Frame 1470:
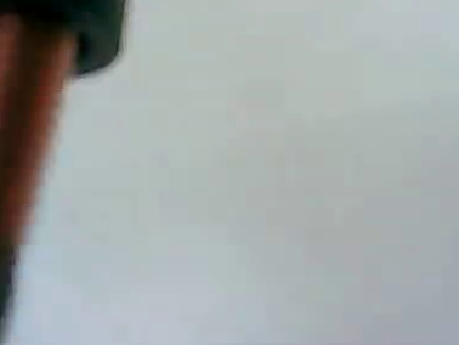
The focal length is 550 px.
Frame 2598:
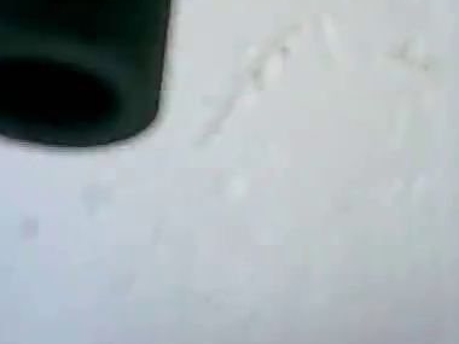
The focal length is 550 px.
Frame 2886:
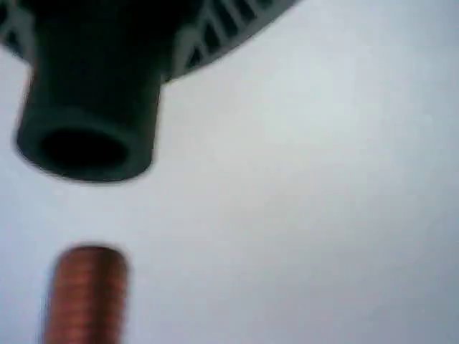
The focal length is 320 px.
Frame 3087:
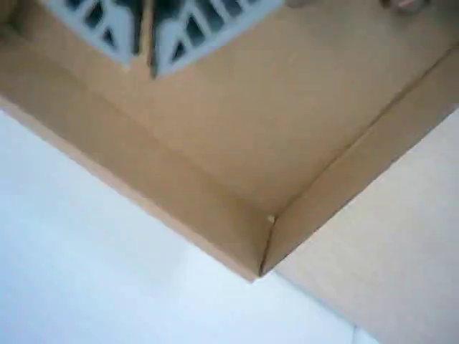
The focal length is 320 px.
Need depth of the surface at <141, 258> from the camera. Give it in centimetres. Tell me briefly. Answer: The camera is 29.0 centimetres from the surface at <141, 258>.
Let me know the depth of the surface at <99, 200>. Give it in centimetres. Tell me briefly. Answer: The camera is 29.5 centimetres from the surface at <99, 200>.
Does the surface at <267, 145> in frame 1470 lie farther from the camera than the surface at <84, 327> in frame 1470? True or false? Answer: true
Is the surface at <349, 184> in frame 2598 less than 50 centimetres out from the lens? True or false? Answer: true
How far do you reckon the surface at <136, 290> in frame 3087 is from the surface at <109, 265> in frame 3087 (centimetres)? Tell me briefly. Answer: Approximately 3.2 centimetres.
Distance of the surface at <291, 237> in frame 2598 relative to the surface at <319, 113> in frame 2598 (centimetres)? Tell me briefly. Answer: Straight line: 5.9 centimetres.
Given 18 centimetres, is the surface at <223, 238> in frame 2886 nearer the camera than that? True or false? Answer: false
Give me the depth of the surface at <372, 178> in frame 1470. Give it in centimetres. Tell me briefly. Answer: It's roughly 26.8 centimetres from the lens.
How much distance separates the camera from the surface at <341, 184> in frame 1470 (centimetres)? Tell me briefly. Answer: 27.0 centimetres, roughly.
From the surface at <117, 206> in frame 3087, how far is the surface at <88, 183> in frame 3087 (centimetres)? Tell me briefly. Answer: It's about 3.3 centimetres.
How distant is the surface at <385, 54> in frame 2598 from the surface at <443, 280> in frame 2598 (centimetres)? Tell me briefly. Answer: Roughly 10.9 centimetres in a straight line.
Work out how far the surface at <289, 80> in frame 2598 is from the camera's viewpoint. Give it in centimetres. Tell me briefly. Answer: I'd say 23.0 centimetres.
